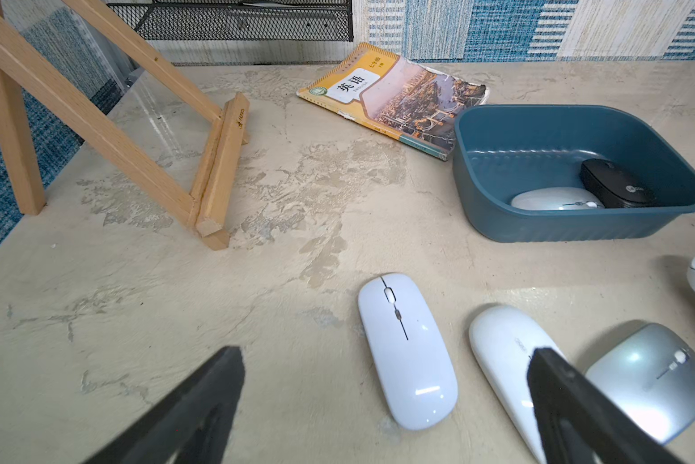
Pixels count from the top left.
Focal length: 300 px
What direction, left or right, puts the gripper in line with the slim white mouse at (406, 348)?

right

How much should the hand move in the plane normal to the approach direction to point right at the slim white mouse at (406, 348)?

right by 0.012 metres and down by 0.112 metres

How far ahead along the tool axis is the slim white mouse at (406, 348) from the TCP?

0.088 metres

